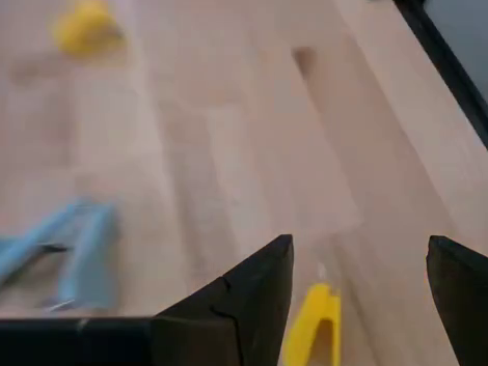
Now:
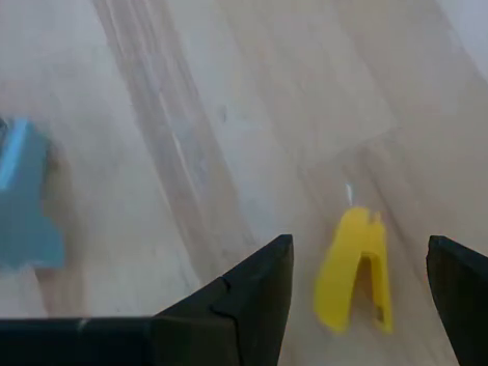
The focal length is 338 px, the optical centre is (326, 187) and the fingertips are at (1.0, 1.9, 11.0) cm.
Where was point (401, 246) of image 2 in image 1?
[357, 320]
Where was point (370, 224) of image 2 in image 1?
[331, 295]
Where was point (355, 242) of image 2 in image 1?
[317, 308]
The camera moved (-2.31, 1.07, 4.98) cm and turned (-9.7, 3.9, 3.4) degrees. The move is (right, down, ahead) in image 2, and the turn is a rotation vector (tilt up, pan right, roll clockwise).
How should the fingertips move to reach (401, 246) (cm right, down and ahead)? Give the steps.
Match in image 1: (357, 320)
Lens distortion: small
Corrected for the turn = (357, 320) rotated by (9.7, -3.9, -3.4) degrees = (339, 256)
Shift in x = 339 - 401 = -62 px
Pixels from centre = 339 - 326 = 13 px
Depth = (focal length * move right - pixels from centre * move ahead) / shift = (338 * (-2.31) - 13 * 4.98) / (-62) = (-780.78 - 64.74) / (-62) = -845.52 / (-62) = 13.6 cm
Right of the camera = (x - centre x) * depth / focal length = (401 - 326) * 13.6 / 338 = 3.0 cm
Down from the camera = (y - centre y) * depth / focal length = (246 - 187) * 13.6 / 338 = 2.4 cm
Offset = (right, down, depth) - fingertips = (3.0, 2.4, 13.6) - (1.0, 1.9, 11.0) = (2.0, 0.5, 2.6) cm
If I closed now, would that point be between the fingertips? no
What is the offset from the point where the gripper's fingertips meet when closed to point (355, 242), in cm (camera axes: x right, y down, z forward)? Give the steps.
Match in image 1: (317, 308)
Lens distortion: small
Corrected for the turn = (317, 308) rotated by (9.7, -3.9, -3.4) degrees = (300, 248)
Shift in x = 300 - 355 = -55 px
Pixels from centre = 300 - 326 = -26 px
Depth = (focal length * move right - pixels from centre * move ahead) / shift = (338 * (-2.31) - (-26) * 4.98) / (-55) = (-780.78 - (-129.48)) / (-55) = -651.3 / (-55) = 11.8 cm
Right of the camera = (x - centre x) * depth / focal length = (355 - 326) * 11.8 / 338 = 1.0 cm
Down from the camera = (y - centre y) * depth / focal length = (242 - 187) * 11.8 / 338 = 1.9 cm
Offset = (right, down, depth) - fingertips = (1.0, 1.9, 11.8) - (1.0, 1.9, 11.0) = (0.0, 0.0, 0.8) cm
If I closed now, would that point be between the fingertips? maybe
